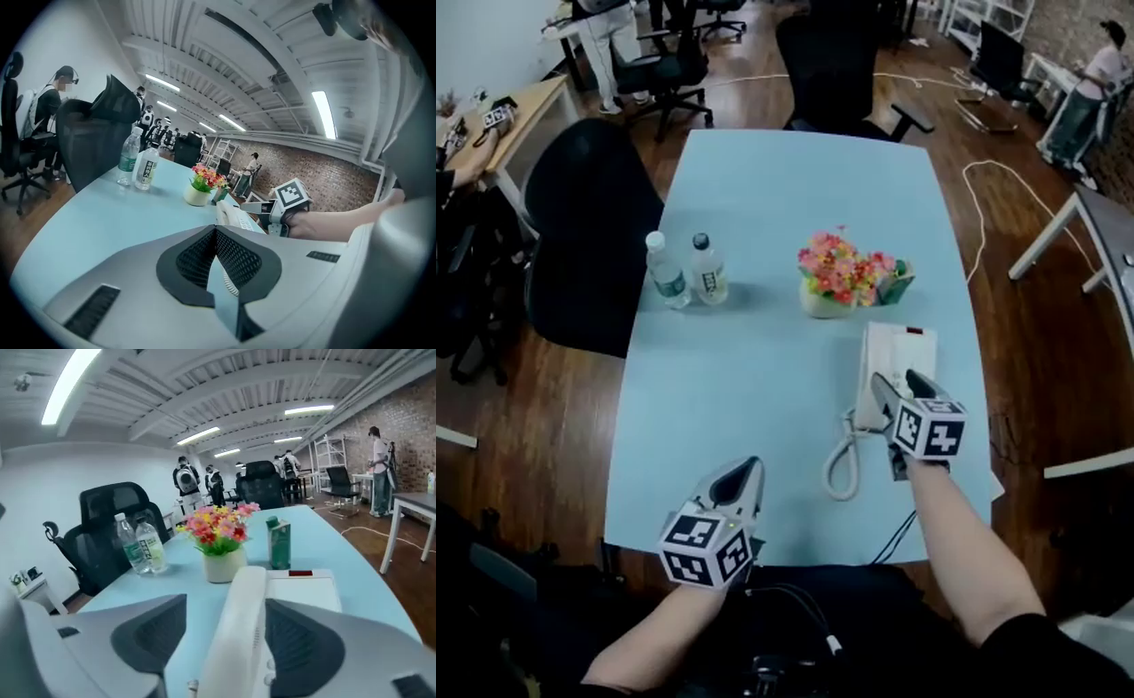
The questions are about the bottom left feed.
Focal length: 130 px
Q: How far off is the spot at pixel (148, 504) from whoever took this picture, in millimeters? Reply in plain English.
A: Along the camera's viewing axis, the spot at pixel (148, 504) is 686 mm out.
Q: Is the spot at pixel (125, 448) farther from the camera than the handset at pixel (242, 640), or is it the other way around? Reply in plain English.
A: Measured from the camera, the farther of the spot at pixel (125, 448) and the handset at pixel (242, 640) is the spot at pixel (125, 448).
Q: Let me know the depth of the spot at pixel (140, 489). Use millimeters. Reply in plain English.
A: From where the picture was taken, the spot at pixel (140, 489) is about 636 mm away.
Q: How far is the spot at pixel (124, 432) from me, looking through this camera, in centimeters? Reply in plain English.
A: The distance from the camera to the spot at pixel (124, 432) is 254.6 cm.
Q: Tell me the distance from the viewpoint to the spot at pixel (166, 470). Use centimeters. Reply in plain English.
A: From the viewpoint of this photo, the spot at pixel (166, 470) is 375.2 cm away.
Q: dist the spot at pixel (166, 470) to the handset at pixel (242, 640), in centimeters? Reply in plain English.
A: The spot at pixel (166, 470) and the handset at pixel (242, 640) are 430.5 cm apart.
